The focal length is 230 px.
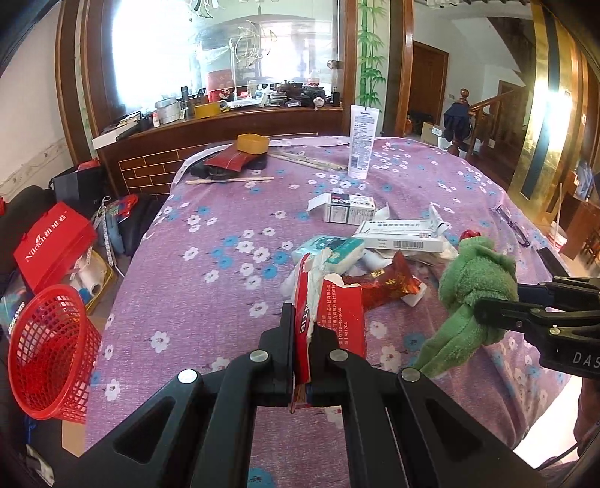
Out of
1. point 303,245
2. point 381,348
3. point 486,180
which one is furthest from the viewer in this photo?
point 486,180

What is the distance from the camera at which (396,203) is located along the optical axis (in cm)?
40.7

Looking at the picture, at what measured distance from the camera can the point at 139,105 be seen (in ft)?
2.66

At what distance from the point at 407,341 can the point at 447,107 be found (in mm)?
5327

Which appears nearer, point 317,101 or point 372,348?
point 372,348

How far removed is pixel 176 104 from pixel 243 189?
2.479 ft

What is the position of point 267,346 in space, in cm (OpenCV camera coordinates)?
(-1.2, 3.8, 8.6)

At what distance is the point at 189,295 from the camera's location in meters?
0.25

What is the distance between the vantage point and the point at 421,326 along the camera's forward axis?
0.715 ft

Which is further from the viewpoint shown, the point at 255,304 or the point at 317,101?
the point at 317,101

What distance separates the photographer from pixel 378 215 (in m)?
0.34

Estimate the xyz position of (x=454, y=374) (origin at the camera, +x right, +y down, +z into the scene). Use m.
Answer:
(0.156, 0.125, 0.167)

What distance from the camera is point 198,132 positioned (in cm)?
77.9

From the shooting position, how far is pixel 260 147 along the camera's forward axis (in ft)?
1.57

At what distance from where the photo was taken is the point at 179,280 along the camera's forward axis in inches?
10.45

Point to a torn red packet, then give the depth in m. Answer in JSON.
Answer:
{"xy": [329, 312], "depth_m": 0.135}

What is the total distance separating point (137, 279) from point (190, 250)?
0.09m

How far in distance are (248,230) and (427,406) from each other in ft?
1.06

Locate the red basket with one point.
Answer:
[49, 357]
